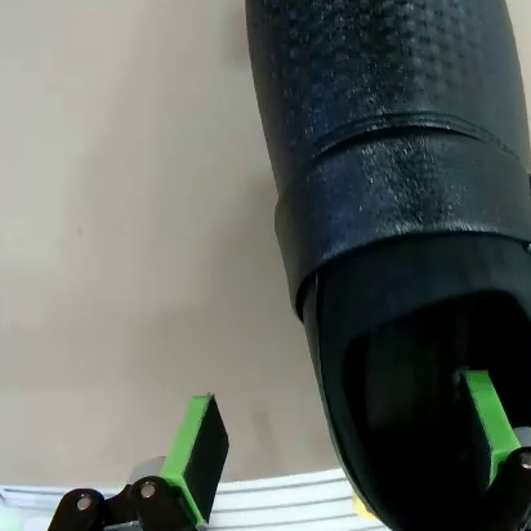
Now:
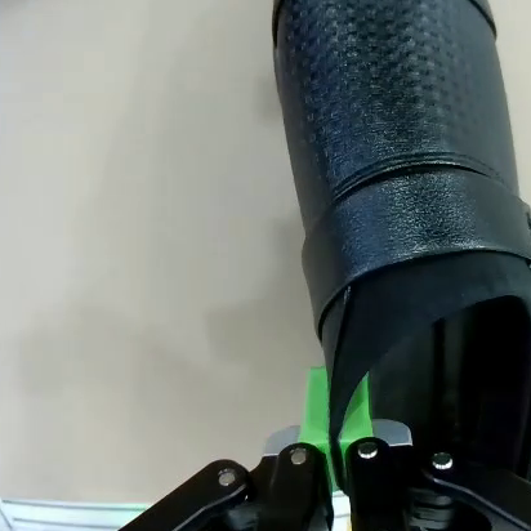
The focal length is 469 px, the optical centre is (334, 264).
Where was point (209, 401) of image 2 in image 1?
[199, 377]
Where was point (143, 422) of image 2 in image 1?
[124, 402]
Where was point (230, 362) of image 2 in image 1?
[222, 333]
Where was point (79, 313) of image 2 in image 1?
[42, 280]
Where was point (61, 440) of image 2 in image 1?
[35, 422]
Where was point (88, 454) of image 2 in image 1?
[66, 437]
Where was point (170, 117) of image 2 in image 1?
[141, 35]
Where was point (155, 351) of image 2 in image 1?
[132, 321]
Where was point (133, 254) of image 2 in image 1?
[100, 206]
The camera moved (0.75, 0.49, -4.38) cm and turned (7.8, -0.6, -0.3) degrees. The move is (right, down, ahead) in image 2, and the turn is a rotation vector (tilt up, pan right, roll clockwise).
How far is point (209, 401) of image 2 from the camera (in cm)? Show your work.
Same point in image 1: (199, 377)
Lens distortion: too large to triangulate
Depth by eye ≈ 24.0 cm
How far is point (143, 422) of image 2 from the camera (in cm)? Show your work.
Same point in image 1: (124, 402)
Lens distortion: too large to triangulate
Depth by eye ≈ 24.1 cm
